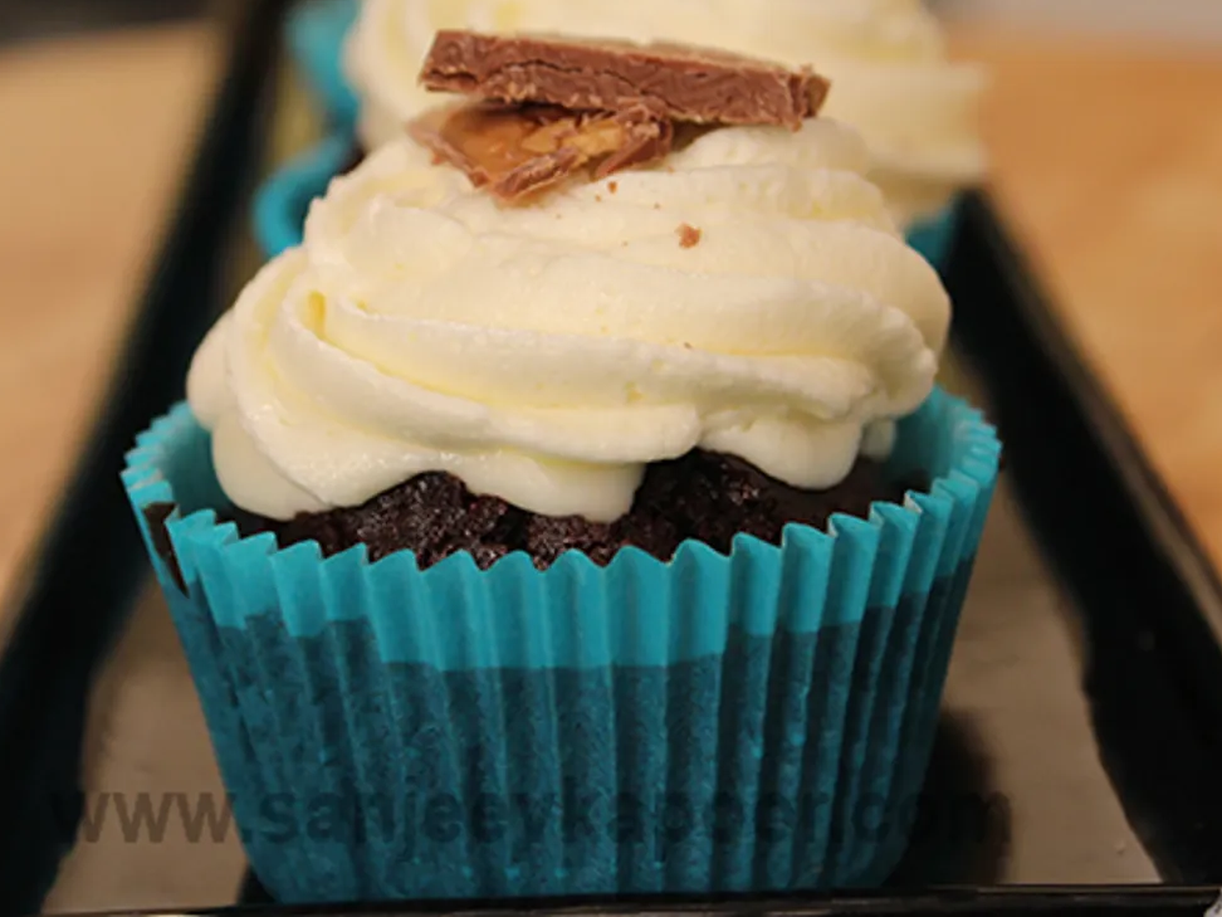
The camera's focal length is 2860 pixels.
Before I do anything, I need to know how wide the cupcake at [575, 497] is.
0.072 m

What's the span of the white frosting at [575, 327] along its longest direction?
0.060 m

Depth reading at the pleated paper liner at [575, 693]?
0.225 m

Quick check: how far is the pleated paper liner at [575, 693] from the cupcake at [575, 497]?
0.016 m

